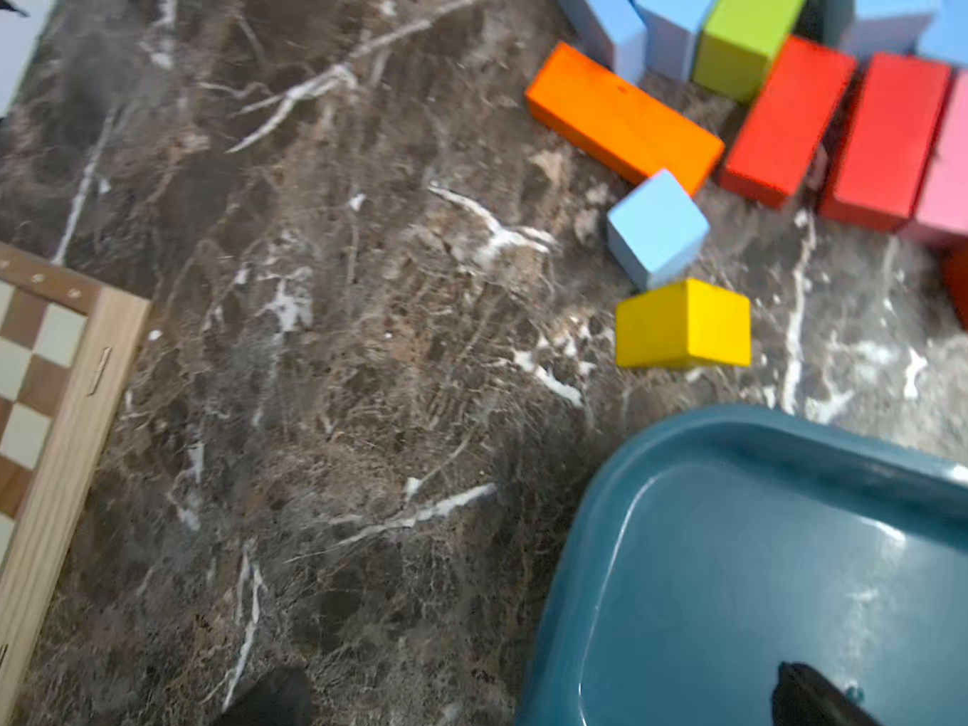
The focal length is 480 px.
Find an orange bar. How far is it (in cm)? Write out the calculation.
Position in the image: (608, 117)
Edges: (537, 75), (706, 179)
Apparent span = sqrt((706 - 537)**2 + (179 - 75)**2) = 198 px
Physical span ~ 9.1 cm
Distance = focal length * physical span / apparent span = 480 * 9.1 / 198 = 22.1 cm
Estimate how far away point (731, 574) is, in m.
0.202
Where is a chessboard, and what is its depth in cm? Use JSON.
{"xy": [5, 375], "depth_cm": 24.7}
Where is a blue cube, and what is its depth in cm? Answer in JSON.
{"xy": [655, 223], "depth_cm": 19.2}
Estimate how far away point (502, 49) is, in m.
0.243
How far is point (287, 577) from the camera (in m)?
0.242
